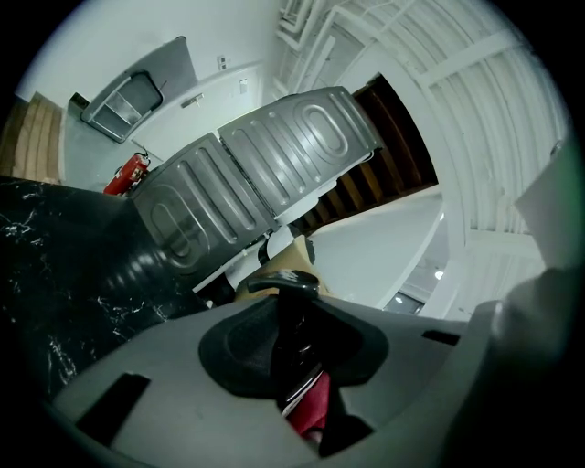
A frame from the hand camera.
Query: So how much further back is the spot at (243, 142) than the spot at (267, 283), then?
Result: 0.412 m
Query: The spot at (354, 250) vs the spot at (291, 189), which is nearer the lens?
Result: the spot at (291, 189)
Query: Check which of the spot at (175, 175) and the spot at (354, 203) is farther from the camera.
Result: the spot at (354, 203)
